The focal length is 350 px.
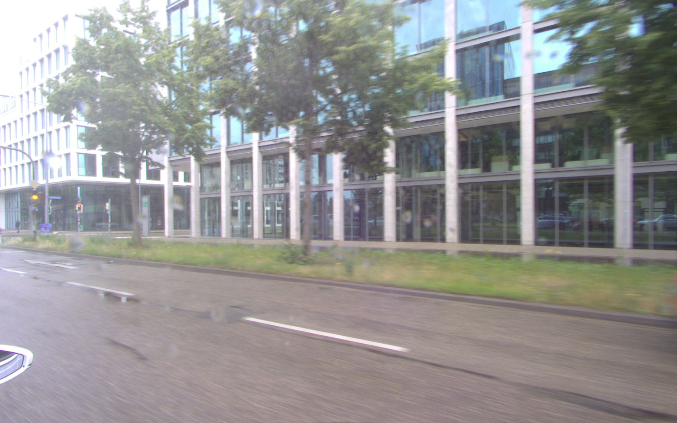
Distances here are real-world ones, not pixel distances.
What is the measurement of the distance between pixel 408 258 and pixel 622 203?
10.7 m

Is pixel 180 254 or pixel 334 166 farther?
pixel 334 166

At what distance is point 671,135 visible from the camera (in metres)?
8.11

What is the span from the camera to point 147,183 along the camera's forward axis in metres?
50.5

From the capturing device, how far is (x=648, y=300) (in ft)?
20.1

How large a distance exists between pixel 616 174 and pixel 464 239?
8333mm

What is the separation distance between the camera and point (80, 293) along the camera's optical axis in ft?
23.6

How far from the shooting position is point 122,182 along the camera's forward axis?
48.2 metres

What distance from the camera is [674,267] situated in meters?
9.62

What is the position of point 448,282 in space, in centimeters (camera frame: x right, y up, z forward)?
(243, -138, 769)

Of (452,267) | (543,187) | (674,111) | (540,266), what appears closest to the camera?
(674,111)

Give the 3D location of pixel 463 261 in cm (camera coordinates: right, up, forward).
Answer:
(410, -136, 1138)

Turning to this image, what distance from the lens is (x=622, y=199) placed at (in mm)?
15219

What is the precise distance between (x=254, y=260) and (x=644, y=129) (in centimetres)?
1067

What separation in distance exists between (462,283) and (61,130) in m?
58.6

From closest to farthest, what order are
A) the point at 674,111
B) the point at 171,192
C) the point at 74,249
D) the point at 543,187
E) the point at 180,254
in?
the point at 674,111 → the point at 180,254 → the point at 74,249 → the point at 543,187 → the point at 171,192

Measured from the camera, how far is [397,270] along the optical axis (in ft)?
31.9

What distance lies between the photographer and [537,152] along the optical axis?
1867cm

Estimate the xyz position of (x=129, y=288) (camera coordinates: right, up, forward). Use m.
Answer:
(-4.70, -1.52, 7.79)

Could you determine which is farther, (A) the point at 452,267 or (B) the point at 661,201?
(B) the point at 661,201

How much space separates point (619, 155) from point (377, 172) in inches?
450

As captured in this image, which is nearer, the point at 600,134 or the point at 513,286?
the point at 513,286

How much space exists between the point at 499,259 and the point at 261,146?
66.4 feet
